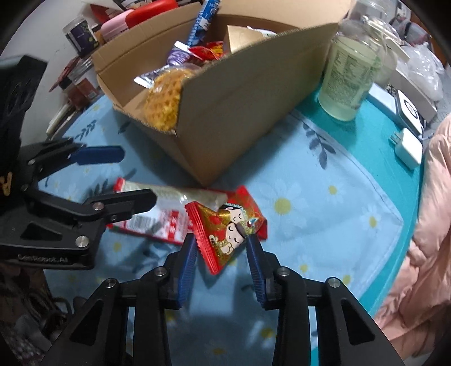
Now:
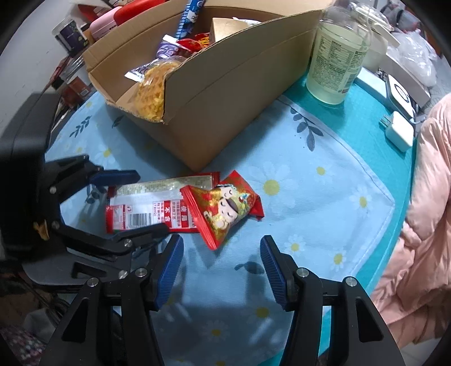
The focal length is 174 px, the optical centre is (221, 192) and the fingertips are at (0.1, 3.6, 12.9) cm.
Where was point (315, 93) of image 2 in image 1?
[328, 109]
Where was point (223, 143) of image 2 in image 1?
[233, 158]
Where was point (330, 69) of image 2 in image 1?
[344, 84]
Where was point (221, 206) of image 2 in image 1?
[228, 231]
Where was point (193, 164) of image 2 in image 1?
[201, 178]
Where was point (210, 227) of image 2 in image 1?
[215, 252]
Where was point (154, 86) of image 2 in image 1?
[164, 94]
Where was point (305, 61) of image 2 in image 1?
[318, 75]
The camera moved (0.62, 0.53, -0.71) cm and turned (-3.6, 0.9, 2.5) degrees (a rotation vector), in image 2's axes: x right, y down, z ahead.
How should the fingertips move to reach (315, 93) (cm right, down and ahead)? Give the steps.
Match in image 1: (328, 109)
Lens distortion: too large to triangulate
Depth by eye ≈ 18.4 cm
Right of the camera ≈ 12.9 cm
Down from the camera ≈ -13.5 cm
Offset = (right, down, depth) - fingertips = (12.9, -13.5, 18.4) - (0.1, 3.6, 12.9) = (12.8, -17.1, 5.5) cm
Between the fingers? no
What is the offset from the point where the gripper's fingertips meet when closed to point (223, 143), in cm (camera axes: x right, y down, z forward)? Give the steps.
Match in image 1: (233, 158)
Lens distortion: small
Without the rotation = (233, 158) rotated by (3.6, -0.9, -2.5) degrees = (229, 146)
Disparity in x = 229 - 223 = 6 px, too small to triangulate
Depth by eye ≈ 17.0 cm
Right of the camera = (x - centre x) × depth / focal length = (223 - 221) × 17.0 / 174 = 0.2 cm
Down from the camera = (y - centre y) × depth / focal length = (143 - 192) × 17.0 / 174 = -4.8 cm
Offset = (right, down, depth) - fingertips = (0.2, -4.8, 17.0) - (0.1, 3.6, 12.9) = (0.1, -8.4, 4.1) cm
Between the fingers? no
